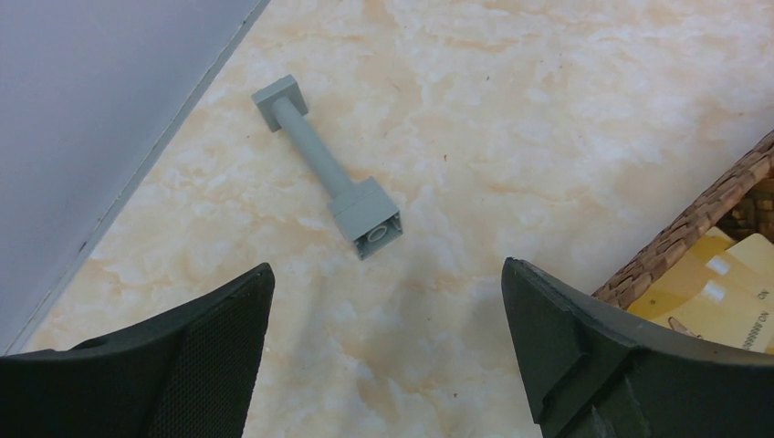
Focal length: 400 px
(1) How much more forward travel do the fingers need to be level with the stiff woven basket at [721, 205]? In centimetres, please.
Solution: 2.0 cm
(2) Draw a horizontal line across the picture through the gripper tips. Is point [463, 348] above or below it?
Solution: Below
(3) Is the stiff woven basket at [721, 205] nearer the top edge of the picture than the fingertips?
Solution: Yes
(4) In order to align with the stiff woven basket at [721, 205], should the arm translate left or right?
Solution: Right
